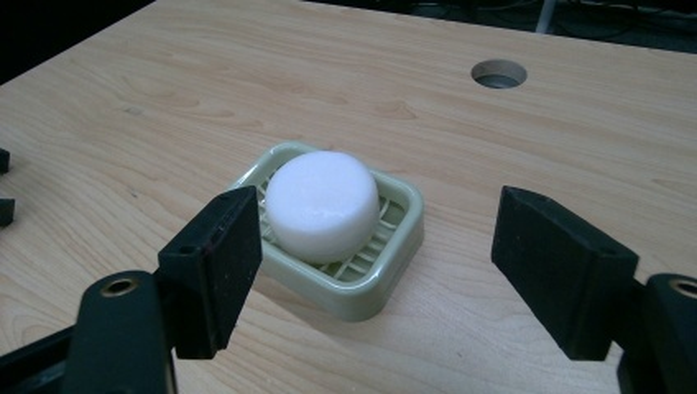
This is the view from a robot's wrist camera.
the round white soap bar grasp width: 2.4 inches
